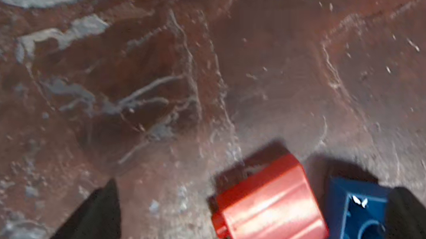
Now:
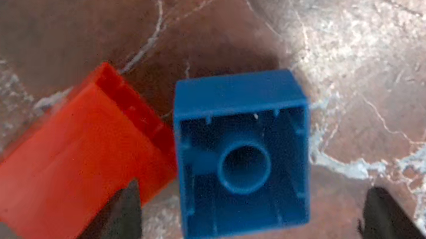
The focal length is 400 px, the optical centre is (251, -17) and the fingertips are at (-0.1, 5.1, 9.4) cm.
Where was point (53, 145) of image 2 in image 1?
[270, 195]
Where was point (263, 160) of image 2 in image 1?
[382, 237]
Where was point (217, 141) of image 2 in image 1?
[355, 219]
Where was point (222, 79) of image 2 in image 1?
[355, 182]
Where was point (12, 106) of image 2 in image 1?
[232, 166]
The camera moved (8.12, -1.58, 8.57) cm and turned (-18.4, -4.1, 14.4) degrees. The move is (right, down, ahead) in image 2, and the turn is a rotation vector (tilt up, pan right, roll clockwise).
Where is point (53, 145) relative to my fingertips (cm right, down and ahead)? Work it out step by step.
Same point in image 1: (270, 195)
Lens distortion: small
Corrected for the turn = (270, 195) rotated by (18.4, 4.1, -14.4) degrees = (328, 39)
Disparity in x = 328 - 53 = 275 px
Pixels from centre = 328 - 251 = 77 px
Depth = (focal length · move right - pixels from centre · move ahead) / disparity = (400 · 8.12 - 77 · 8.57) / 275 = (3248 - 659.89) / 275 = 2588.11 / 275 = 9.4 cm
Right of the camera ≈ -4.7 cm
Down from the camera ≈ 3.6 cm
From the fingertips = (right, down, depth) - fingertips = (-4.7, 3.6, 9.4) - (-0.1, 5.1, 9.4) = (-4.6, -1.5, 0.0) cm
Between the fingers? maybe
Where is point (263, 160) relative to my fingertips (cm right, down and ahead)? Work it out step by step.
Same point in image 1: (382, 237)
Lens distortion: small
Corrected for the turn = (382, 237) rotated by (18.4, 4.1, -14.4) degrees = (435, 50)
Disparity in x = 435 - 263 = 172 px
Pixels from centre = 435 - 251 = 184 px
Depth = (focal length · move right - pixels from centre · move ahead) / disparity = (400 · 8.12 - 184 · 8.57) / 172 = (3248 - 1576.88) / 172 = 1671.12 / 172 = 9.7 cm
Right of the camera ≈ 0.3 cm
Down from the camera ≈ 4.0 cm
From the fingertips = (right, down, depth) - fingertips = (0.3, 4.0, 9.7) - (-0.1, 5.1, 9.4) = (0.4, -1.1, 0.3) cm
Between the fingers? maybe
